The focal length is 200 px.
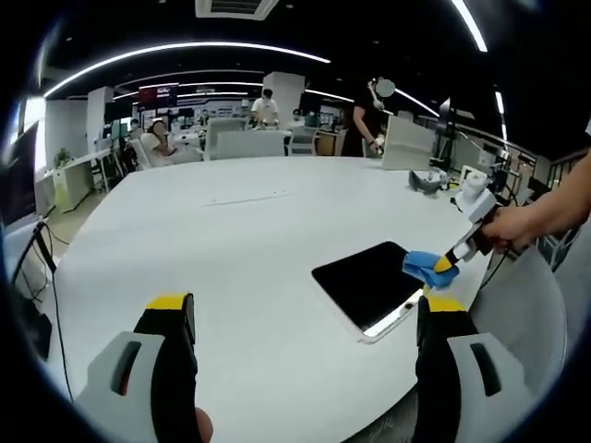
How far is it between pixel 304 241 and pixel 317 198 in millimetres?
257

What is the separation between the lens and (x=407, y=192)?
0.83 m

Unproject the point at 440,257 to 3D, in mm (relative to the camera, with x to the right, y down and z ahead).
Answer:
(276, 75, 319)

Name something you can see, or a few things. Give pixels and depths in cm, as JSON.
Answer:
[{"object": "table", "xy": [231, 240], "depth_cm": 40.4}]

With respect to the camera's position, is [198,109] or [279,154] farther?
[198,109]

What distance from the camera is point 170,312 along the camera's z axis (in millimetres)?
72

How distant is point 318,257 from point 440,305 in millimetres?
307

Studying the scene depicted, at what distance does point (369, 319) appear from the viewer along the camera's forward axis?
0.818 ft

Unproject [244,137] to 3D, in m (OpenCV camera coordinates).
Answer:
(-0.360, -0.503, 1.093)

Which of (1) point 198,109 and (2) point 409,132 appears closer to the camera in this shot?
(2) point 409,132

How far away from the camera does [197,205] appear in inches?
21.11

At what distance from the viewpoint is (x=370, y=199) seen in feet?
2.27

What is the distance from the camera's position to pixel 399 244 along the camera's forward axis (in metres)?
0.44

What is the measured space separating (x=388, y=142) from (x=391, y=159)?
0.12 m

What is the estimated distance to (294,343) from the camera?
0.21m

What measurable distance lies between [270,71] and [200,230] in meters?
5.29

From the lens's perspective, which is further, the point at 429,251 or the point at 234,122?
the point at 234,122

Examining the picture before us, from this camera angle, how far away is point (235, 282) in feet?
0.98
